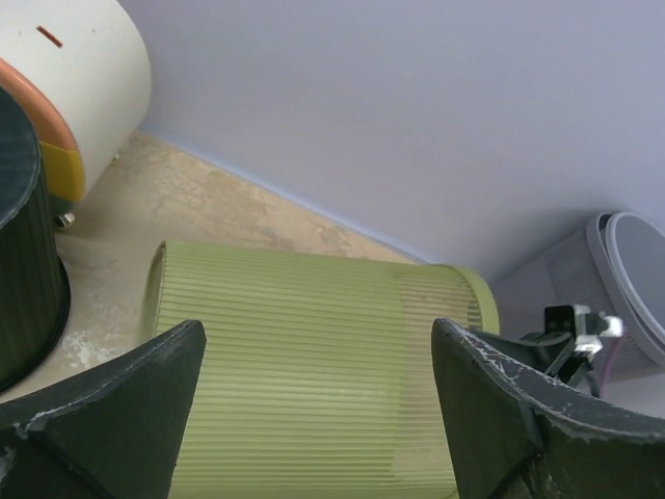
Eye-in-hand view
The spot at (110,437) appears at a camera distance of 8.2 centimeters.
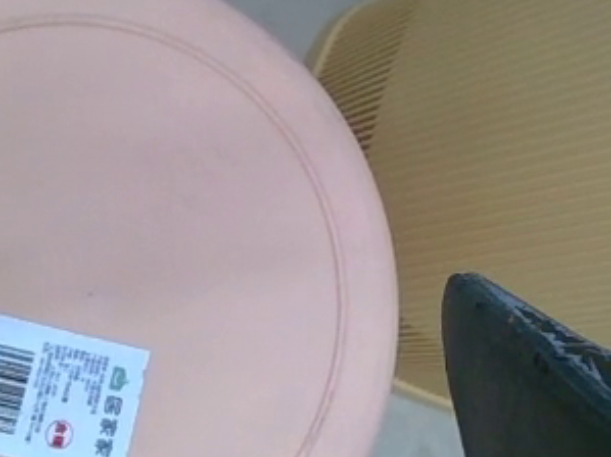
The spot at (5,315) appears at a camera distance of 21.7 centimeters.
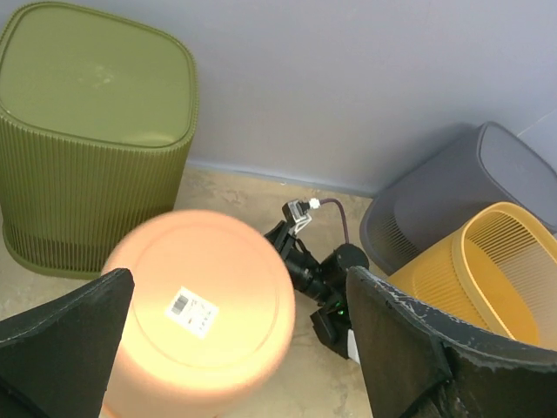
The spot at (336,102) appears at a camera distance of 67.2 centimeters.
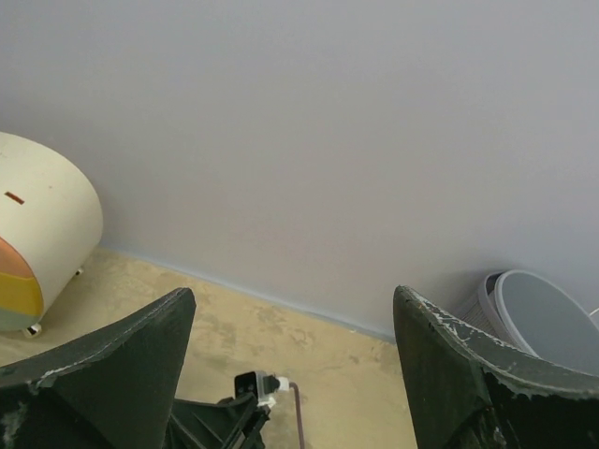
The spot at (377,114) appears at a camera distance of 58.7 centimeters.
